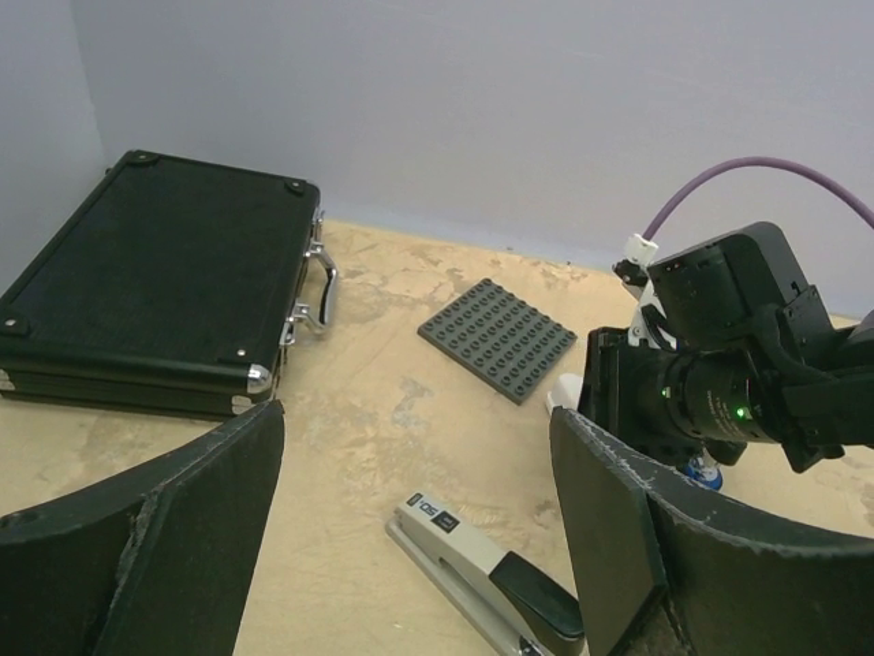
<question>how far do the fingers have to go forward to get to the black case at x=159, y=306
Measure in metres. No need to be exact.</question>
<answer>0.21 m</answer>
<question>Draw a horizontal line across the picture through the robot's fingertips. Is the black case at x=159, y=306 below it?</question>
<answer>No</answer>
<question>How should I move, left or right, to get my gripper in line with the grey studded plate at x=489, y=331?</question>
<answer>Right</answer>
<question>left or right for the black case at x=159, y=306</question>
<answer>Left</answer>
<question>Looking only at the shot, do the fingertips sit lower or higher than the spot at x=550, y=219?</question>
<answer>Lower</answer>
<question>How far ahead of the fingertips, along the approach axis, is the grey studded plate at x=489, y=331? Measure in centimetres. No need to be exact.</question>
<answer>29 cm</answer>
